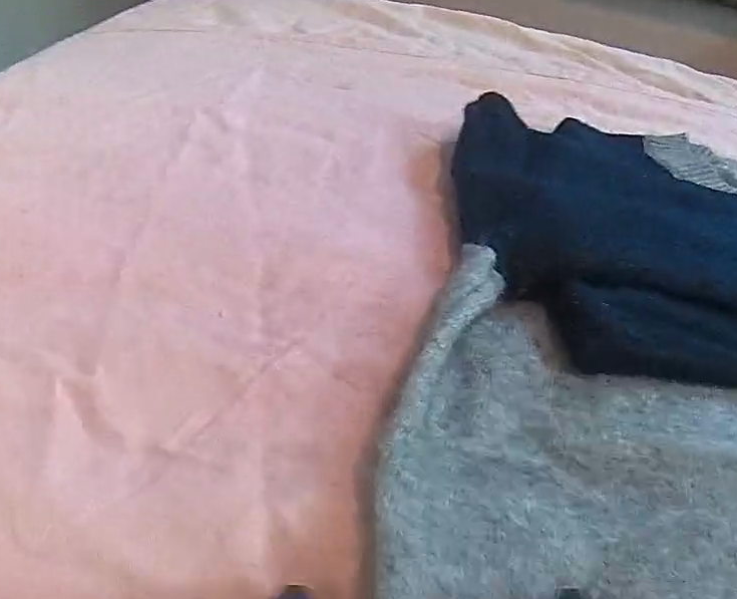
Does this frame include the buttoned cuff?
No
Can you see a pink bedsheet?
Yes
